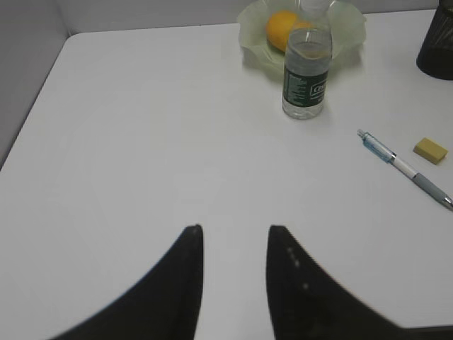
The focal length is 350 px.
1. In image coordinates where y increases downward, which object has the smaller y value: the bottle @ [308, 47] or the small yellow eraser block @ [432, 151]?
the bottle
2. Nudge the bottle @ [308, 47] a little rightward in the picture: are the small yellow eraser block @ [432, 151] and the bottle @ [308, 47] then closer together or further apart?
closer together
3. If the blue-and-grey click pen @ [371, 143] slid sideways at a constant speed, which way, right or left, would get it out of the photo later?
left
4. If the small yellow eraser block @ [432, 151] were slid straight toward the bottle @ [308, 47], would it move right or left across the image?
left
